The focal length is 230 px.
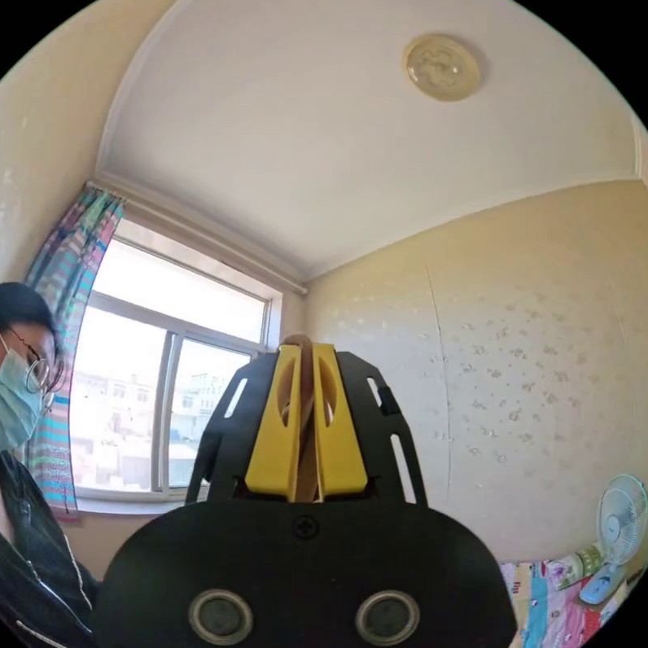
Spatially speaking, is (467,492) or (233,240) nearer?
(467,492)

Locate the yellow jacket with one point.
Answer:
(306, 416)

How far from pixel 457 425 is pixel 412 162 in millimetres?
1766

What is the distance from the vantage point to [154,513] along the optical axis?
0.882 meters

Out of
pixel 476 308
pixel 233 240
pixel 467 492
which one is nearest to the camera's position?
pixel 467 492

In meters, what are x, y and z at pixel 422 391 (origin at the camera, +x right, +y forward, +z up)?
(0.689, 1.459, -0.454)

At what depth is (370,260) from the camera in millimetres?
2146

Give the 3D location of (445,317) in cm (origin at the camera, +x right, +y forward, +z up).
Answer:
(87.3, 151.9, 6.1)

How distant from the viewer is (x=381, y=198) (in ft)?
5.364

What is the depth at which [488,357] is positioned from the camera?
4.100ft

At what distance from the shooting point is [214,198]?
1556mm

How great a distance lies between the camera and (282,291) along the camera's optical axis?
237.8cm

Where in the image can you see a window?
(157, 409)

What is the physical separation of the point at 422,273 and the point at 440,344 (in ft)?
2.000

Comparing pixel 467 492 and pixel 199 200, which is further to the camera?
pixel 199 200

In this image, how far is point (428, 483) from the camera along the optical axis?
45.74 inches

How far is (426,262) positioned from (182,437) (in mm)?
2411

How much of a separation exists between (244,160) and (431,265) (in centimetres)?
158.3

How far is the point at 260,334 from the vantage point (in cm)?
232.9
